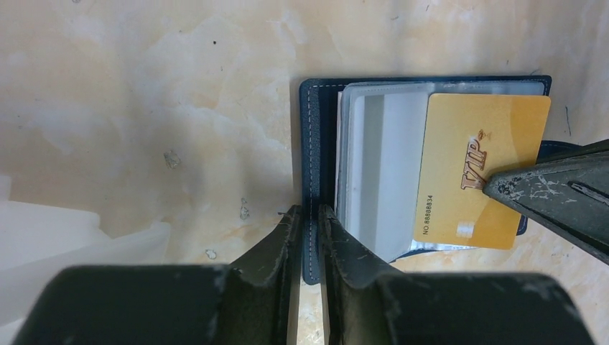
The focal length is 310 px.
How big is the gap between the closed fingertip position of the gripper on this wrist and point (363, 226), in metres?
0.029

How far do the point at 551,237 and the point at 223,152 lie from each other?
0.848 ft

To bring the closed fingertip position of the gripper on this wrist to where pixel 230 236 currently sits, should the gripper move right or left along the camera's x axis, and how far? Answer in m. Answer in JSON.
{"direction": "left", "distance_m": 0.037}

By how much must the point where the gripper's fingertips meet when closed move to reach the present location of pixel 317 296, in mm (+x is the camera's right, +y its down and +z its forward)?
(4, 49, 22)

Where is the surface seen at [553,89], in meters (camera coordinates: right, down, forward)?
(0.158, -0.054, 0.198)

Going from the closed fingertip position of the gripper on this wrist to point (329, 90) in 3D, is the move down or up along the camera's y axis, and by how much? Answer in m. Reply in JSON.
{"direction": "up", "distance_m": 0.056}

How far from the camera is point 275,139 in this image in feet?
0.458

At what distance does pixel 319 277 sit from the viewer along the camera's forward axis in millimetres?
162

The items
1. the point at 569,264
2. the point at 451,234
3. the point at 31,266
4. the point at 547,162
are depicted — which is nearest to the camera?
the point at 31,266

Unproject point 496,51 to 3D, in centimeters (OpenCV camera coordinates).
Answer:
(10.6, -6.8, 17.4)

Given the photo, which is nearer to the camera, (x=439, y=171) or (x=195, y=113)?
(x=195, y=113)

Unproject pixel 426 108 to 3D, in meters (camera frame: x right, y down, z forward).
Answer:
(0.059, -0.032, 0.156)

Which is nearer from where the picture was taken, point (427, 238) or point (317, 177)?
point (317, 177)

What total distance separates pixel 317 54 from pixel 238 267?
0.099m

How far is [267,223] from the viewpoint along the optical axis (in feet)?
0.489

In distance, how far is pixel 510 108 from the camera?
151mm

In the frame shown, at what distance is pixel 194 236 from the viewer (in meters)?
0.137

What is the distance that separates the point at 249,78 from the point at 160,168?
0.052 meters

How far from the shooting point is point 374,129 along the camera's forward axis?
144 millimetres

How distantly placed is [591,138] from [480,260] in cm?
12.5

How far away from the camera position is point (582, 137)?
8.78 inches

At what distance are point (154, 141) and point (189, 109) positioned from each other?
1.9 centimetres

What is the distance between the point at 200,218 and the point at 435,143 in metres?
0.121

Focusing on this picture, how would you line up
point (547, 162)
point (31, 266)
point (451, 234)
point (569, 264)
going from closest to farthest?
point (31, 266), point (547, 162), point (451, 234), point (569, 264)

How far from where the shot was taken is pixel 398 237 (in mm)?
169

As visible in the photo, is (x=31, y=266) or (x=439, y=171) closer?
(x=31, y=266)

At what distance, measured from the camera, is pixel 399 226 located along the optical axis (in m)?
0.167
